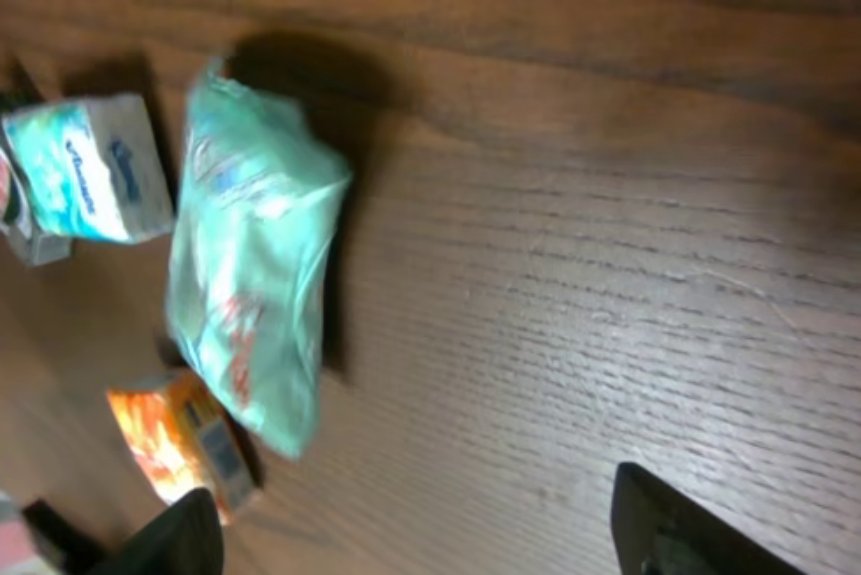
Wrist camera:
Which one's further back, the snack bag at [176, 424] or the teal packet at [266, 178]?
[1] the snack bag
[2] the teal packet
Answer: [1]
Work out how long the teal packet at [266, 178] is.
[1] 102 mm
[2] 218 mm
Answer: [1]
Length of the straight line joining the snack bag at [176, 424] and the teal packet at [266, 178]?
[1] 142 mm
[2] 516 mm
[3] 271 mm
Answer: [1]
